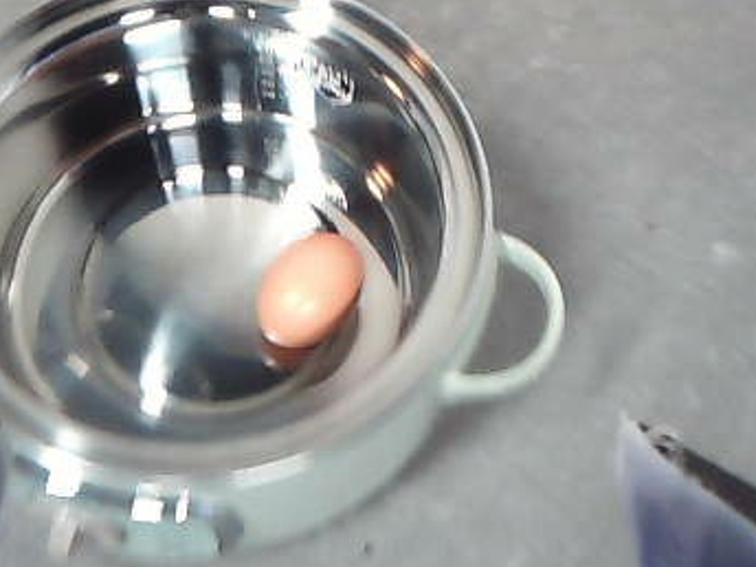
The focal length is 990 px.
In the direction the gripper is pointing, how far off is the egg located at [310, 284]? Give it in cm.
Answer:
30.5
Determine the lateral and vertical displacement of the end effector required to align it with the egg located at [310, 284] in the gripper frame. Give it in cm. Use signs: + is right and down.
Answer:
(-0.9, 10.6)
